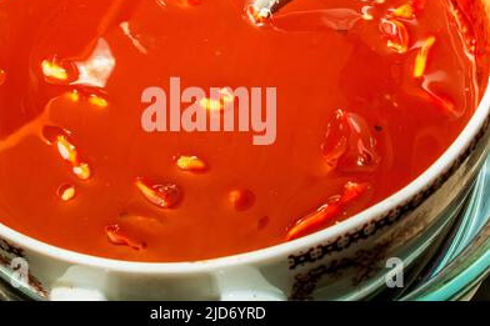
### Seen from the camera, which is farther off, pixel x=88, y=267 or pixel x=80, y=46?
Pixel x=80, y=46

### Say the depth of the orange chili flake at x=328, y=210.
0.245 m

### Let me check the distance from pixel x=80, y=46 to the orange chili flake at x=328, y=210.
0.073 m

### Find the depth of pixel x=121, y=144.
0.257 m

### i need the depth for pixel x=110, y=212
0.247 m

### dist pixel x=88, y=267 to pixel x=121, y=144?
0.042 m

